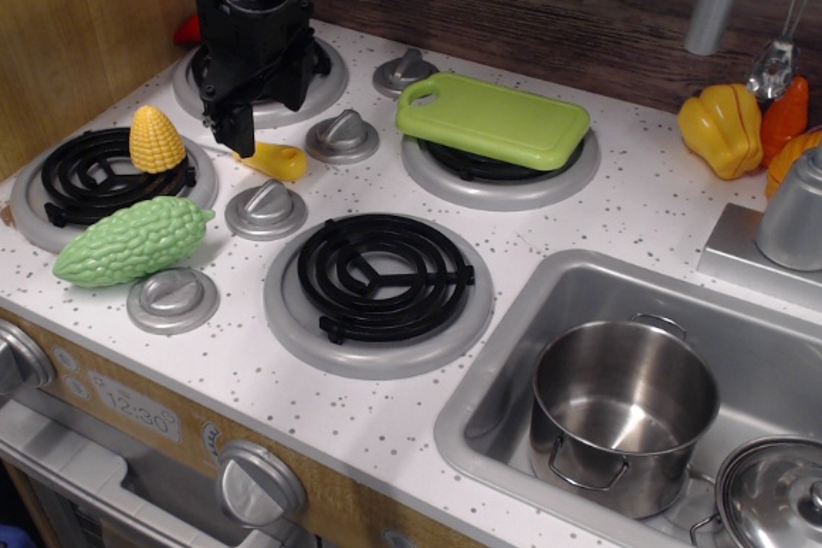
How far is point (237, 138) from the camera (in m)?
0.53
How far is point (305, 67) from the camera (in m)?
0.56
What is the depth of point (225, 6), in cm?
47.8
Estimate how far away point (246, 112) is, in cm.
51.9
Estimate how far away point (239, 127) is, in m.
0.52
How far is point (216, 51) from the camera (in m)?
0.52
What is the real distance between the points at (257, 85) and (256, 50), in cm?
3.7
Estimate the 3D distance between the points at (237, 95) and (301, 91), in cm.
6.1
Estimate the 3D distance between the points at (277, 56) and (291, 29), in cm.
2.4
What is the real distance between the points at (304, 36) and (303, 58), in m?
0.01
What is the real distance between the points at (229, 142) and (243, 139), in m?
0.03
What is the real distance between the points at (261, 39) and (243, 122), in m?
0.05
